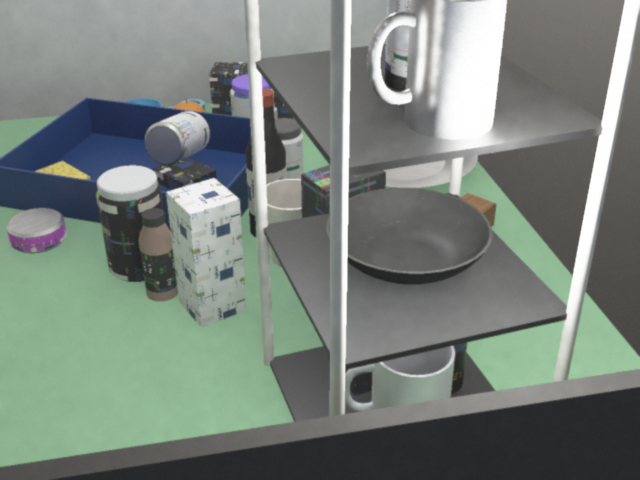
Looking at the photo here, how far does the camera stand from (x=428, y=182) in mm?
1417

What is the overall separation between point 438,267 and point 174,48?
1162 mm

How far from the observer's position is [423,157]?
64.8cm

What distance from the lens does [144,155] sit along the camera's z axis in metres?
1.534

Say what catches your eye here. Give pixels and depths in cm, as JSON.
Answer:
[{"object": "box", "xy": [207, 251], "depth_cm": 105.0}, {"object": "bowl", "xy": [413, 235], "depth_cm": 90.7}]

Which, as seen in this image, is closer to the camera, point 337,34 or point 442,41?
point 337,34

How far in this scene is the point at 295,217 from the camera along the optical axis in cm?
116.1

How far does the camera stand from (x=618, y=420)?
2.267 ft

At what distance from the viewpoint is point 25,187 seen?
1342mm

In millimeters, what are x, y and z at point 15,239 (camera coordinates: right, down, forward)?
(-457, -1, 1247)

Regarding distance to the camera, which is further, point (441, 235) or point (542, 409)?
point (441, 235)

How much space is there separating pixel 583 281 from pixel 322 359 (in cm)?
37.7

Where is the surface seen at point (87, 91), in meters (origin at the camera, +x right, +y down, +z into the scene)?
(-0.515, -0.329, 1.840)

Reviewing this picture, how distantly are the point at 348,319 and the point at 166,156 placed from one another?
27.71 inches

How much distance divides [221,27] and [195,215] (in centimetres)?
92.5

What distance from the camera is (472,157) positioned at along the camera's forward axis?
4.882 ft

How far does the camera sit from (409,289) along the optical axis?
0.829 m

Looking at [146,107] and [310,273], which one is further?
[146,107]
